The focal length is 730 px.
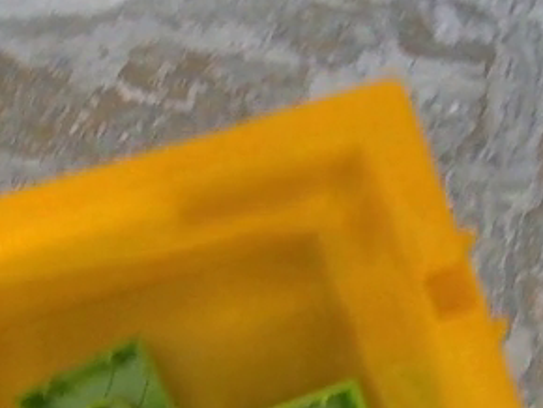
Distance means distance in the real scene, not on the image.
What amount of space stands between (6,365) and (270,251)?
0.235 feet

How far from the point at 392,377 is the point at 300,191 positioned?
6.1cm

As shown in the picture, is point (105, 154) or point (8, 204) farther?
point (105, 154)

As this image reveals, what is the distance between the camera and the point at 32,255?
112mm

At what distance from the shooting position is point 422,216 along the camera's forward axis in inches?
4.53

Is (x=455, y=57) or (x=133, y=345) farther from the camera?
(x=455, y=57)

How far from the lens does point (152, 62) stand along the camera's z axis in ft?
0.659

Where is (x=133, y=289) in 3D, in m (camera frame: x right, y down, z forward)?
(-0.034, 0.021, 0.178)

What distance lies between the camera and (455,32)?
0.679 feet

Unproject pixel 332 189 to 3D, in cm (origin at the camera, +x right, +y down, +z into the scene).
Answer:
(1.0, -0.2, 12.8)

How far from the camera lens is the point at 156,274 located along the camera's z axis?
17.0 centimetres

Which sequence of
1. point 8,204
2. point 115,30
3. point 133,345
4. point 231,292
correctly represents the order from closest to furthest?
point 8,204 → point 133,345 → point 231,292 → point 115,30

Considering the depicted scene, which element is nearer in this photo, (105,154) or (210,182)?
(210,182)

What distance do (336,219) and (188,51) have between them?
0.264 feet

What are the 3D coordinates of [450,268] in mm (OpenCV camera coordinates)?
(27, 10, 114)

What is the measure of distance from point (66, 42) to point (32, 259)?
0.342ft

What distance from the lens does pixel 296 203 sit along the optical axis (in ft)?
0.424

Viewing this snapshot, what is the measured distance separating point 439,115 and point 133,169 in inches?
4.35

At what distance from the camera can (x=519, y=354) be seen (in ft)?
0.618

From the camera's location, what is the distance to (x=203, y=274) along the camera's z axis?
0.181 m

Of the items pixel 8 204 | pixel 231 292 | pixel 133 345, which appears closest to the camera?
pixel 8 204

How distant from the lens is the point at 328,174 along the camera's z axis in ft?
0.402

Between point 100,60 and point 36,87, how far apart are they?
0.019 m
